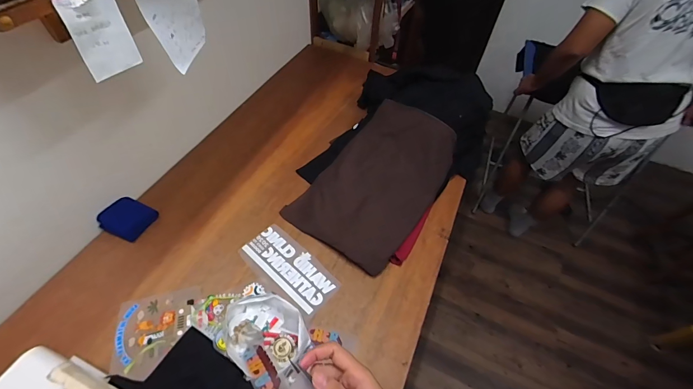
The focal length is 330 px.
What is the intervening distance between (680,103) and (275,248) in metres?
1.480

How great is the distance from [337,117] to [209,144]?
484 mm

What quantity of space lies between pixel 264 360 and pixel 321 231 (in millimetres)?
371

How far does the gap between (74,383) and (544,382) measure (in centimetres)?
175.9

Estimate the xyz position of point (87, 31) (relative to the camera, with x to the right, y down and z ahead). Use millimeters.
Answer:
(-344, -217, 439)

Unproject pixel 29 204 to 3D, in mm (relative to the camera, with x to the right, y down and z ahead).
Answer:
(-747, 23, 782)

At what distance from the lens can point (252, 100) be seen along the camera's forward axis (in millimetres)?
1367

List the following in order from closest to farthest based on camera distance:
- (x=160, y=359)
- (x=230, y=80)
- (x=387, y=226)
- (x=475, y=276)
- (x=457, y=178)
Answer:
(x=160, y=359) → (x=387, y=226) → (x=457, y=178) → (x=230, y=80) → (x=475, y=276)

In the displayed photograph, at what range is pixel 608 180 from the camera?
1.505 metres

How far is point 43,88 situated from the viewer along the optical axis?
2.455 feet

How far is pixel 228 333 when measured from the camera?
0.772 metres

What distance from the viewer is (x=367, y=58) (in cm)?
157.3

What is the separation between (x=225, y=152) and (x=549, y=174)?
1.386 m

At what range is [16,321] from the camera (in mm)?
777

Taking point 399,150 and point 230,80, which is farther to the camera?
point 230,80

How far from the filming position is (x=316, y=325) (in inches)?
32.28

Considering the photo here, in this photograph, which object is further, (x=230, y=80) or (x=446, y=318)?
(x=446, y=318)

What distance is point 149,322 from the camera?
80.1 cm

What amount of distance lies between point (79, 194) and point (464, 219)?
183.1 cm

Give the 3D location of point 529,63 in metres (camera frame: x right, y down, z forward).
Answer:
(0.837, -0.599, 1.512)

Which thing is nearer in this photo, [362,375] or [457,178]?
[362,375]

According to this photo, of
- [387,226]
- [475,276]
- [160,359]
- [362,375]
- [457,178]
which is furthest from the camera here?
[475,276]

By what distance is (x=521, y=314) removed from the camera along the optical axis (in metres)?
1.722
